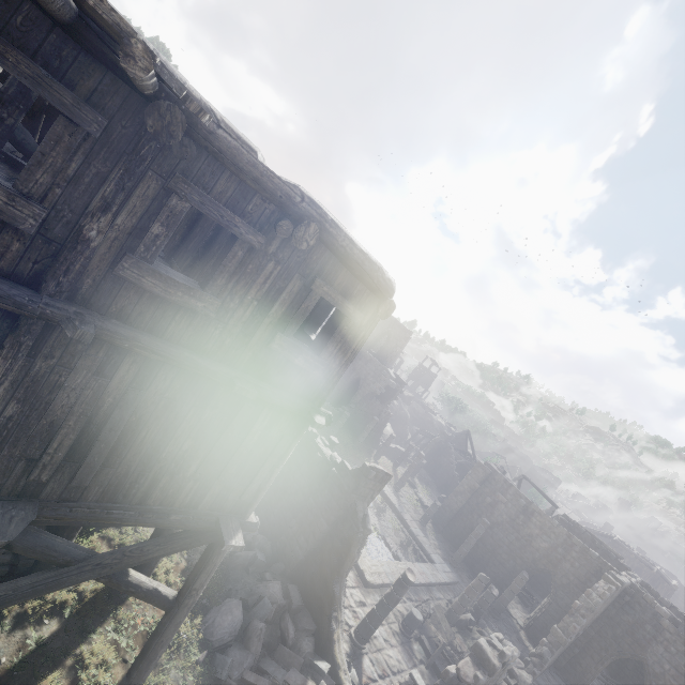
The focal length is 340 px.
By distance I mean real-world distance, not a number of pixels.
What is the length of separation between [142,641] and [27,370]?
7.75 meters

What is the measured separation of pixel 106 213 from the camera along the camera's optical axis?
3924 mm

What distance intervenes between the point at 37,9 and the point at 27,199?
1.70 meters

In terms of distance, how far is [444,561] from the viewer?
23828 millimetres

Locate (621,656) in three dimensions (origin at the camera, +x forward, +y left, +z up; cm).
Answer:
(1938, -1577, -1777)

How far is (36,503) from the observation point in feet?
15.5

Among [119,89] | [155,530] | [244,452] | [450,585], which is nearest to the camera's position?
[119,89]

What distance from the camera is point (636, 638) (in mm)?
19219

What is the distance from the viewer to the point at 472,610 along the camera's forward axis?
19.1 m

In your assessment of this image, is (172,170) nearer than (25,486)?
Yes

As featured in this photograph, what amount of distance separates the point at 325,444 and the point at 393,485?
17.8 meters

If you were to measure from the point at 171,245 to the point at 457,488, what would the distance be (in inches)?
1098

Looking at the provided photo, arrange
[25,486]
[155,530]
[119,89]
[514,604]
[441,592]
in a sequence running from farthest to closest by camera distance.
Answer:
[514,604], [441,592], [155,530], [25,486], [119,89]

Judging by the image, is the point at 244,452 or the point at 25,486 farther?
the point at 244,452

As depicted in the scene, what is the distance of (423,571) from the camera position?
19.9 meters

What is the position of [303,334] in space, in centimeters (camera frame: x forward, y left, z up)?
(768, 88, 18)

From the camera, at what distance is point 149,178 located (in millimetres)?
4039

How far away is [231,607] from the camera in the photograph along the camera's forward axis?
9742mm

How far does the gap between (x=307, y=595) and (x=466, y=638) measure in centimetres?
1140

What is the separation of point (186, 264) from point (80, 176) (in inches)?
228

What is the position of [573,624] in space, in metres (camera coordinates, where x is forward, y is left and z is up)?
(17.38, -11.70, -14.31)

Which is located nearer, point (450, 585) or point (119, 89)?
point (119, 89)

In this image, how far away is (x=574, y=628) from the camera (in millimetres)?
17266
